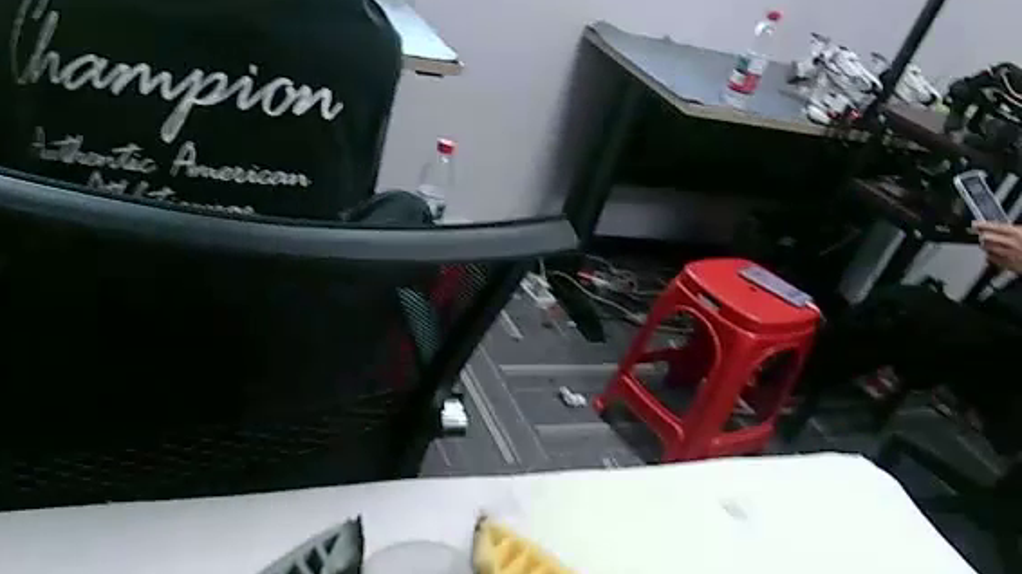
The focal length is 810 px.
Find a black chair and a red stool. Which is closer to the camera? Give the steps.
Black chair: at (194, 331), depth ~ 67.0 cm
Red stool: at (715, 347), depth ~ 180.9 cm
Comparison: 67.0 < 180.9
Closer to the camera: black chair
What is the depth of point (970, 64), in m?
2.467
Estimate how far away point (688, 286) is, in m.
1.838
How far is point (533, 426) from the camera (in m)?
1.914
